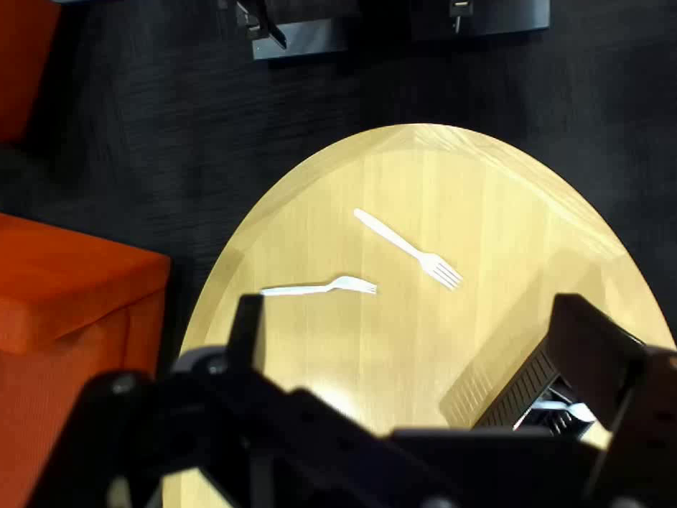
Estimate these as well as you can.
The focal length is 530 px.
farther one between the black slatted cutlery box @ (514, 392) and the spot at pixel (313, 339)	spot at pixel (313, 339)
depth excess of the spot at pixel (107, 227) over the spot at pixel (425, 463) (cm)	122
the spot at pixel (253, 132) camera range (cm)	123
the spot at pixel (334, 325) camera depth (cm)	72
